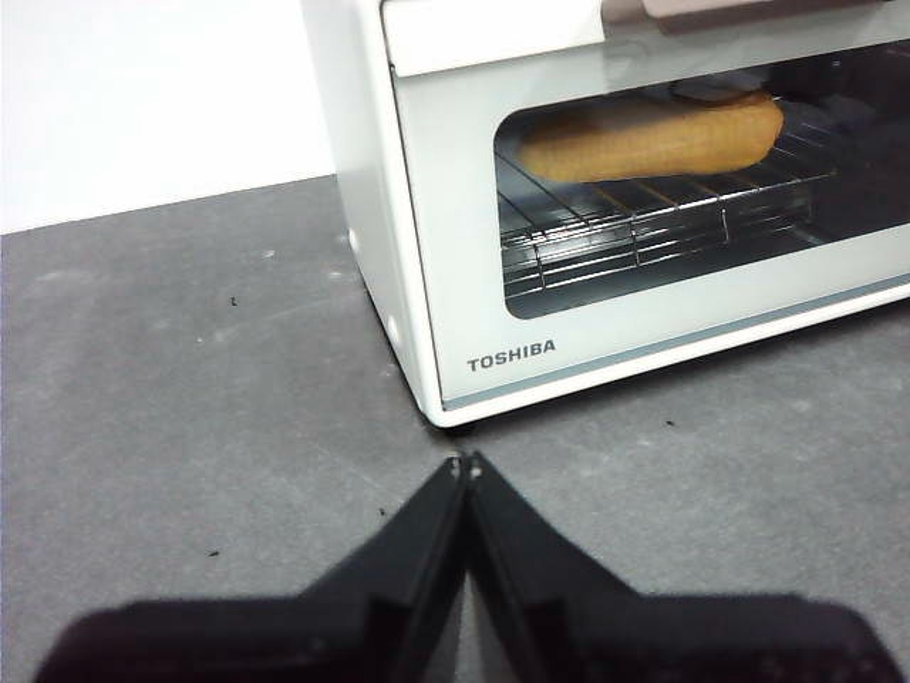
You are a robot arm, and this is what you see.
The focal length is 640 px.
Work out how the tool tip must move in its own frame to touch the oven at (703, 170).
right: 11.4 centimetres; up: 3.9 centimetres; forward: 21.8 centimetres
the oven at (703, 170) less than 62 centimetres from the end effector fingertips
yes
